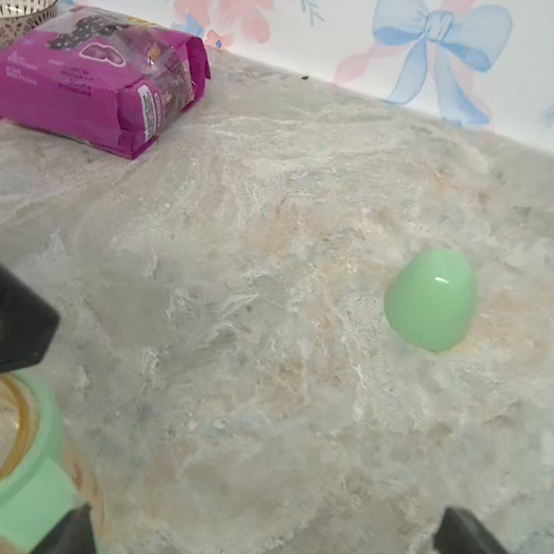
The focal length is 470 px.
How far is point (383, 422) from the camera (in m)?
0.293
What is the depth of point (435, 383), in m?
0.316
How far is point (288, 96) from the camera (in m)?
0.539
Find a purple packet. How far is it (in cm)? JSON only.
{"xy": [99, 76], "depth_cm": 38.8}
